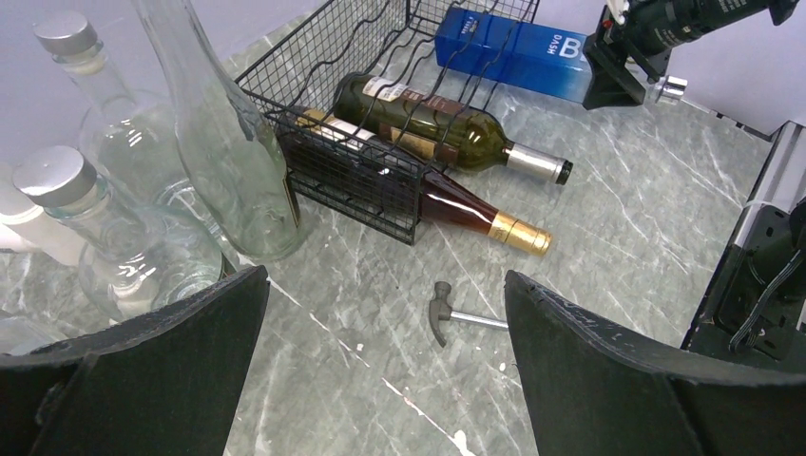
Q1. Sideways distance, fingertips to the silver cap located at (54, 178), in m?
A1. Left: 0.173 meters.

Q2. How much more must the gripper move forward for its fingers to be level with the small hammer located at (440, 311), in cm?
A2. 11.9 centimeters.

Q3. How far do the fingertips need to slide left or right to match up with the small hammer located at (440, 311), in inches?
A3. Right: 1.7 inches.

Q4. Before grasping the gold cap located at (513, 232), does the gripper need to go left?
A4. No.

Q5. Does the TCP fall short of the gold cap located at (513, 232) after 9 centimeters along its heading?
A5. Yes.

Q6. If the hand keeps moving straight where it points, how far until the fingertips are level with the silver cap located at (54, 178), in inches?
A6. 2.7 inches.

